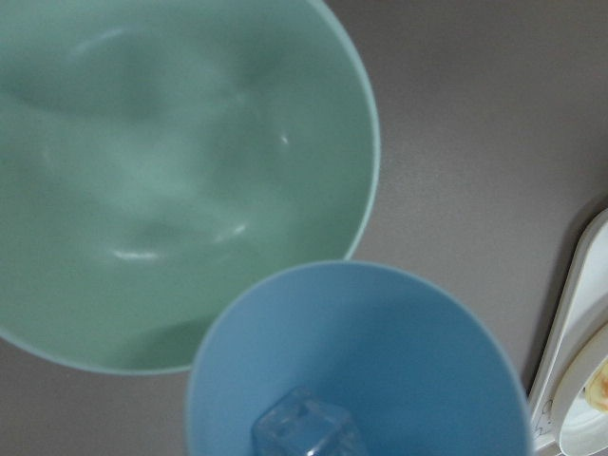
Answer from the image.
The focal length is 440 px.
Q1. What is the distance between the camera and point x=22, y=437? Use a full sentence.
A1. In camera coordinates, point x=22, y=437 has a depth of 0.226 m.

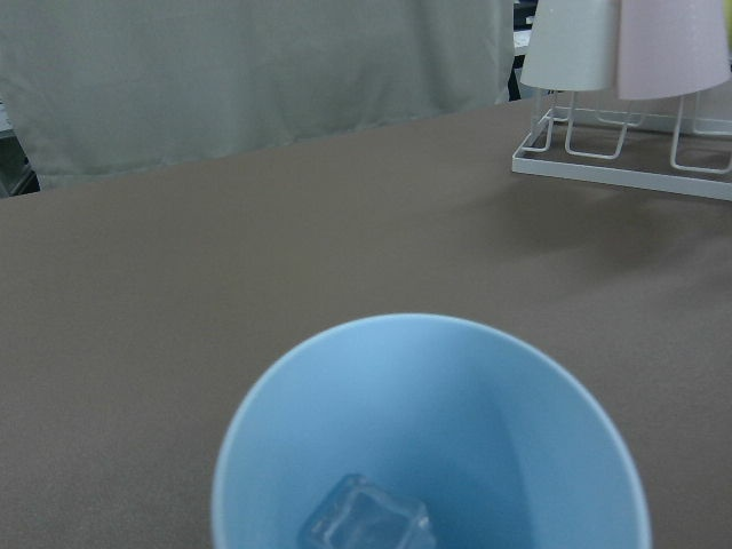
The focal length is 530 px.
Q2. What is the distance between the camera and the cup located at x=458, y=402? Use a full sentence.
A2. In camera coordinates, the cup located at x=458, y=402 has a depth of 0.156 m.

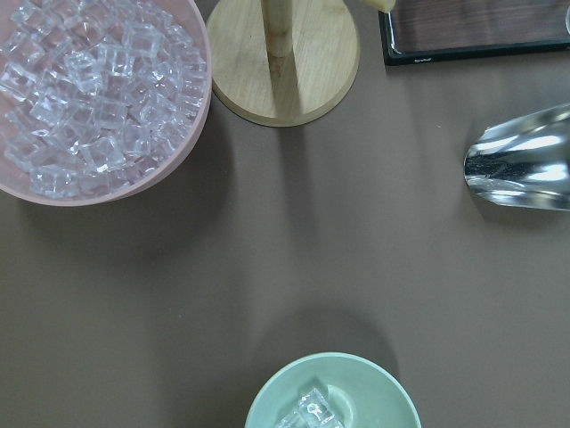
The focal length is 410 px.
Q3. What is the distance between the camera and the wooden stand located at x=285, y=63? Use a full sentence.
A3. In camera coordinates, the wooden stand located at x=285, y=63 has a depth of 0.384 m.

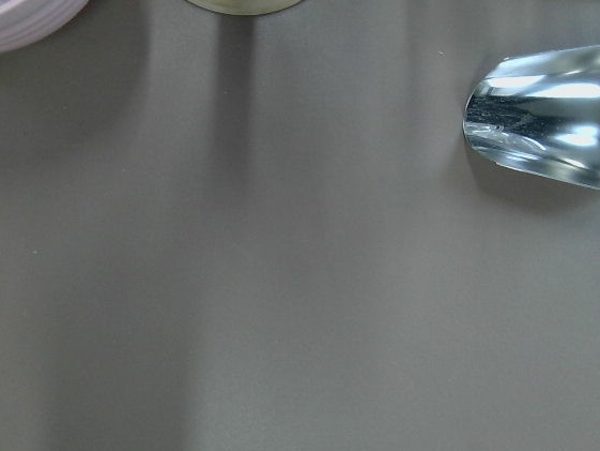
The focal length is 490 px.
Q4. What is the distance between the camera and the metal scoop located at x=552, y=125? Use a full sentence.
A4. In camera coordinates, the metal scoop located at x=552, y=125 has a depth of 0.316 m.

